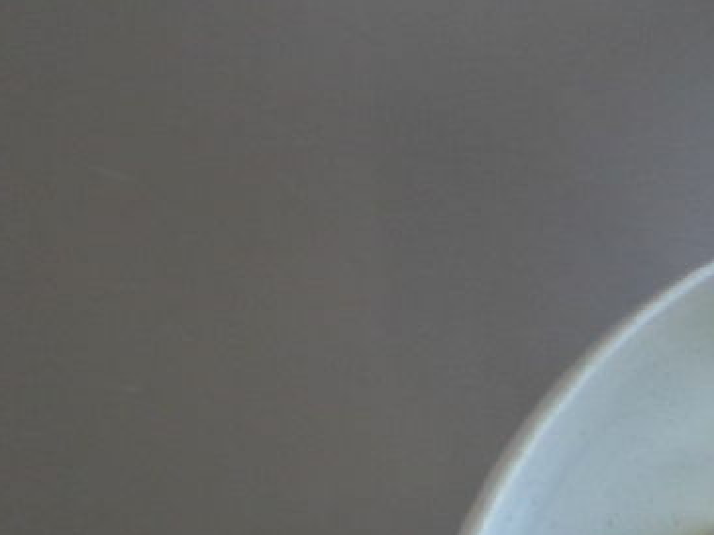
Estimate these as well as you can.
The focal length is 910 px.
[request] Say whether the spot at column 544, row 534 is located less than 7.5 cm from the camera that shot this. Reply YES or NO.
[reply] NO
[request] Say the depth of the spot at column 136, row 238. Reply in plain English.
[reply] I'd say 20.6 cm.
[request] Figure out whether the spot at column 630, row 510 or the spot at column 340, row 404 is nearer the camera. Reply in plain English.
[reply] Pretty sure it's the spot at column 630, row 510.
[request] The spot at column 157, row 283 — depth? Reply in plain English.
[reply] Looks like 20.6 cm.
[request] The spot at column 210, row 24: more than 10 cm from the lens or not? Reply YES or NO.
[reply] YES
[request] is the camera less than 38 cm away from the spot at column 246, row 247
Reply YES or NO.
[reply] YES
